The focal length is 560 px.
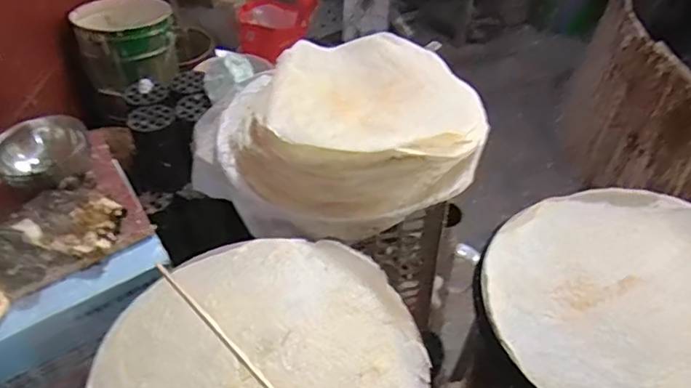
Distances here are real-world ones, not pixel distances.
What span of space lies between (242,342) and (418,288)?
531mm

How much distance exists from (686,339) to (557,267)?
170 millimetres

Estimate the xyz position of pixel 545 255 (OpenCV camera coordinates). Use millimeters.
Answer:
(278, 86, 778)

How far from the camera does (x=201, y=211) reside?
1.358 meters

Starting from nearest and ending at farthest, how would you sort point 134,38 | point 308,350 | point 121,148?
point 308,350 < point 134,38 < point 121,148

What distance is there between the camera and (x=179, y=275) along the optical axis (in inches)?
29.29

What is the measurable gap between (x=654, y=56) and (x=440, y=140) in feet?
3.984

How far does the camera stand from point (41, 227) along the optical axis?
812 mm

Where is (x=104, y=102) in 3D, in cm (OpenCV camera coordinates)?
(-82.3, -31.1, 190.5)

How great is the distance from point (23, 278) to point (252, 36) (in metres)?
1.728

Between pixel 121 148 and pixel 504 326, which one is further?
pixel 121 148

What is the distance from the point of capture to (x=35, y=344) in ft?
2.593

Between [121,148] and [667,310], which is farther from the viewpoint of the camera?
[121,148]

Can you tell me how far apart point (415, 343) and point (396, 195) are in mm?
256

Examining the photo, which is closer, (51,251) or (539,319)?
(539,319)

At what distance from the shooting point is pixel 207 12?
2624 millimetres

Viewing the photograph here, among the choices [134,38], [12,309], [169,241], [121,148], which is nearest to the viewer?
[12,309]

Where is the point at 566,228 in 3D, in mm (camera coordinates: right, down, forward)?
(321, 50, 811)

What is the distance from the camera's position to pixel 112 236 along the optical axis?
826 millimetres

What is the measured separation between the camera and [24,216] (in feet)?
2.657

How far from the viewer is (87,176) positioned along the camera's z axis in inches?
36.72

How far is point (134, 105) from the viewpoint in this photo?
50.75 inches

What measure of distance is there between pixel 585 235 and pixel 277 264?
436 mm
